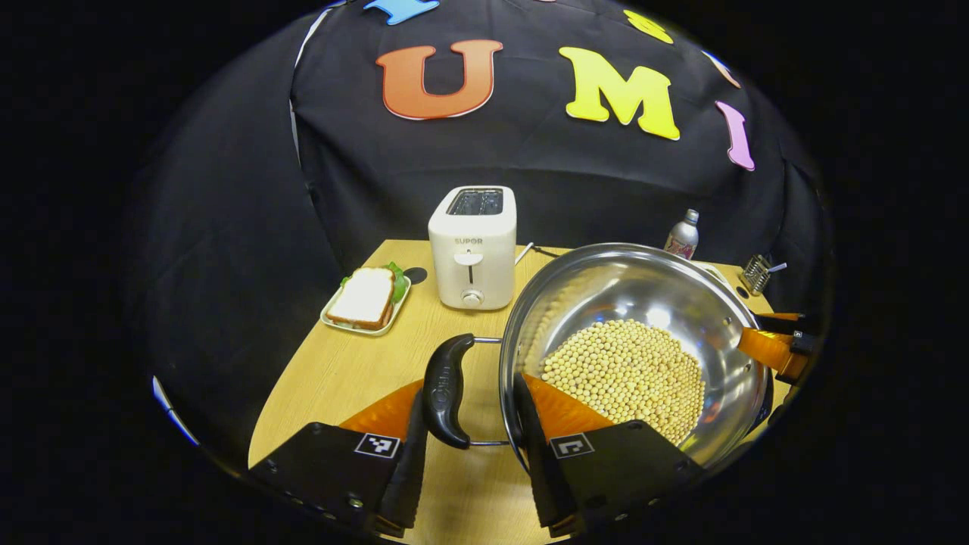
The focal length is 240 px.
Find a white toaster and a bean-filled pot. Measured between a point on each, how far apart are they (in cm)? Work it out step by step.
White toaster: at (472, 224), depth ≈ 29.3 cm
Bean-filled pot: at (614, 281), depth ≈ 21.5 cm
Gap in the image plane ≈ 16.3 cm
Depth gap = 29.3 − 21.5 = 7.8 cm
Distance = √(gap in the image plane² + depth gap²) = √(16.3² + 7.8²) = 18.1 cm
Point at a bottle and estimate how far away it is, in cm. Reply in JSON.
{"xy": [684, 235], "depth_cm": 31.1}
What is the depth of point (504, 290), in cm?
34.7
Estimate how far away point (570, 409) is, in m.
0.096
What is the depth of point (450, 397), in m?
0.107
